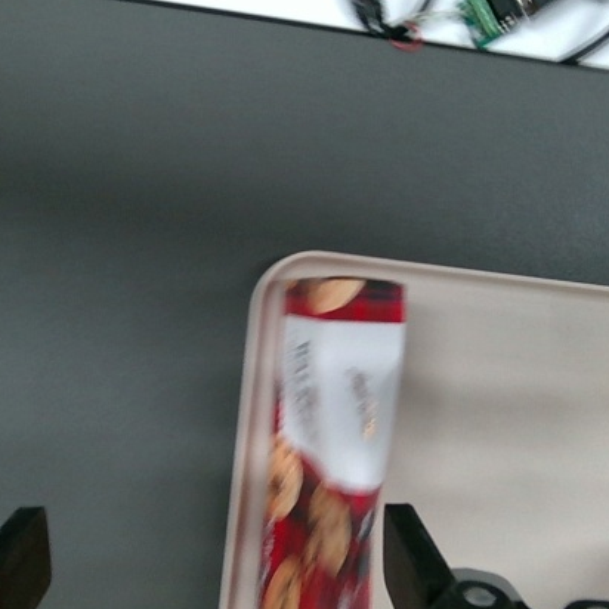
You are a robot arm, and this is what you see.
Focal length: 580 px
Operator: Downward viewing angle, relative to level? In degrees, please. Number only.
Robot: 81
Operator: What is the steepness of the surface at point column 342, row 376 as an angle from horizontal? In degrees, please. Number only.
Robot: 15
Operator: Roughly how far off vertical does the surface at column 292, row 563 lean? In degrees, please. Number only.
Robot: 11
